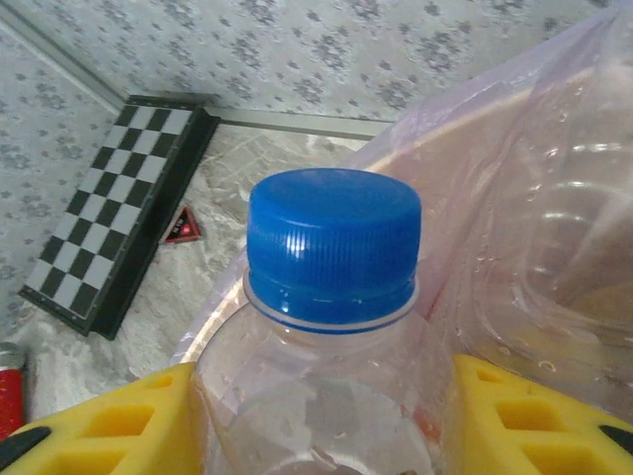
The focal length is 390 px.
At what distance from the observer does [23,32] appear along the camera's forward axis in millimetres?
576

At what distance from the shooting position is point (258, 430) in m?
0.071

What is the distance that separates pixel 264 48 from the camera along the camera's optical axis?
1.463 feet

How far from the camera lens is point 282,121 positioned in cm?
54.3

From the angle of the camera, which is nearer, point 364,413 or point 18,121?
point 364,413

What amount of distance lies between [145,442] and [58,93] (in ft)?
2.515

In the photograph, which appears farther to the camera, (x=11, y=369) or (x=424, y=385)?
(x=11, y=369)

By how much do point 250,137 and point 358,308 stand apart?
518mm

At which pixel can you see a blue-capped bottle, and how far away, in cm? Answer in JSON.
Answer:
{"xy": [331, 261], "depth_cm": 6.7}

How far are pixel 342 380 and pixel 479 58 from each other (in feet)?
1.185

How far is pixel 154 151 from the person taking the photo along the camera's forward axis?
55.9 centimetres

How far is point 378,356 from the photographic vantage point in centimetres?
7.4

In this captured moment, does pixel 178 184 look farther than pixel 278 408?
Yes

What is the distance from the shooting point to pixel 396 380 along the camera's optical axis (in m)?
0.074

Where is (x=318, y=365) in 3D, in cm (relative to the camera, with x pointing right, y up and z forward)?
(0.0, -2.4, 7.3)

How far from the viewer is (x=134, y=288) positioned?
1.725 feet

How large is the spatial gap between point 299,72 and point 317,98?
4.6cm

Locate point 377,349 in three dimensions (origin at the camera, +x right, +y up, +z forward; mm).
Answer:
(11, -22, 74)
